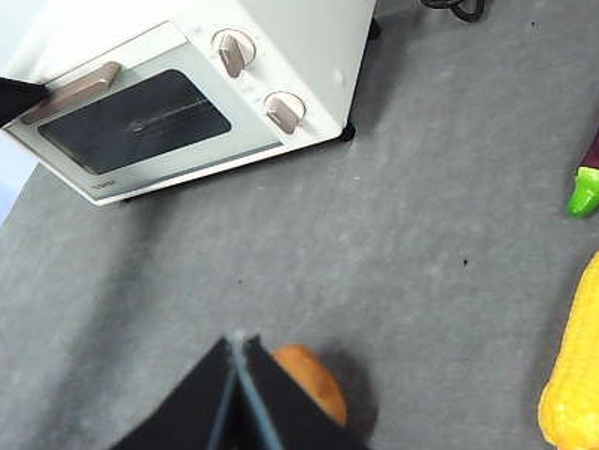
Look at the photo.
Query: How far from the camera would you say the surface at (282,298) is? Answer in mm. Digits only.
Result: 567
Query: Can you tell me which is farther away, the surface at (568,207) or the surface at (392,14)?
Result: surface at (392,14)
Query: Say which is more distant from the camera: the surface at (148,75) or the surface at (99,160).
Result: surface at (99,160)
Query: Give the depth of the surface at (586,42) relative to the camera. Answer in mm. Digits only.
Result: 539
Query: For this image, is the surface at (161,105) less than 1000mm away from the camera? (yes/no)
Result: Yes
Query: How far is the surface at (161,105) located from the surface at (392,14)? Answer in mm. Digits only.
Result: 269
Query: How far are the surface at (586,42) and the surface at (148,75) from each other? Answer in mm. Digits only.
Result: 355
